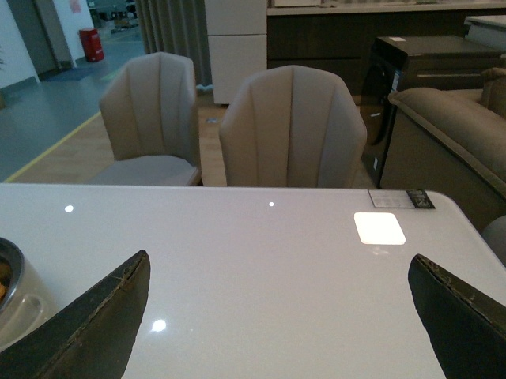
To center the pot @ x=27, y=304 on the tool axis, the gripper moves 27.5 centimeters left and 22.8 centimeters down.
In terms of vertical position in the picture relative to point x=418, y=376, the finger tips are further up.
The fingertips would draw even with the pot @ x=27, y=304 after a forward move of 17.5 centimeters.
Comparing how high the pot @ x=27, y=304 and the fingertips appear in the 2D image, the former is lower.
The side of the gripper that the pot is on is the left.
